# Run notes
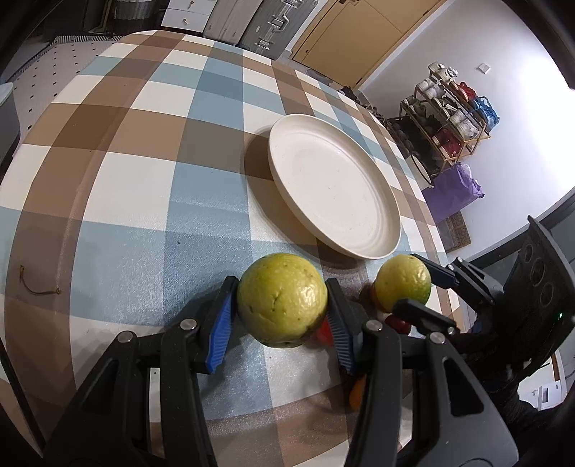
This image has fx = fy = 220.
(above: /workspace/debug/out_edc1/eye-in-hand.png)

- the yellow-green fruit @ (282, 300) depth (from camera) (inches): 3.8
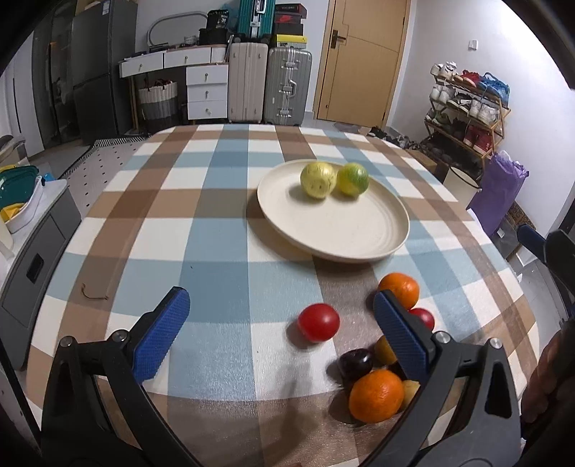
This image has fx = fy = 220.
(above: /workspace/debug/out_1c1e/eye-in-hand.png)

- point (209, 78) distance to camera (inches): 60.6
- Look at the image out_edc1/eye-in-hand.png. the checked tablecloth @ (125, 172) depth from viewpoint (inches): 6.1
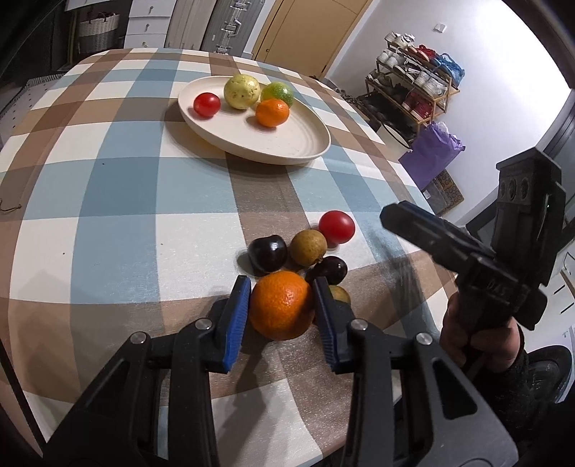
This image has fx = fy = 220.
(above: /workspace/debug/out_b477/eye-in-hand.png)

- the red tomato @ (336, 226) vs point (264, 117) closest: red tomato @ (336, 226)
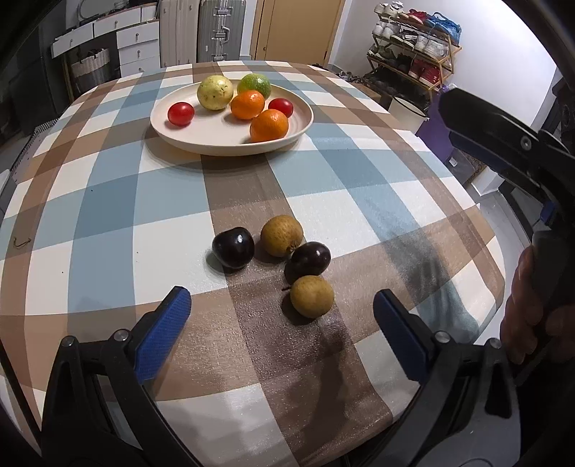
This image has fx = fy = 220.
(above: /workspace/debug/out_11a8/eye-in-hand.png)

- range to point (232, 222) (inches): 7.5
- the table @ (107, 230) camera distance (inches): 6.3
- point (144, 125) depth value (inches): 10.3
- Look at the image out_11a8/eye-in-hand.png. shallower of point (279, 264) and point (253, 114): point (279, 264)
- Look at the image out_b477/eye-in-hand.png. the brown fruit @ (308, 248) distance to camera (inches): 7.1
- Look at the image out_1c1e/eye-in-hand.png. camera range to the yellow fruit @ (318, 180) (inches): 11.9
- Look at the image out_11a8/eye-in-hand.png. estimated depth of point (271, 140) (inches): 8.6
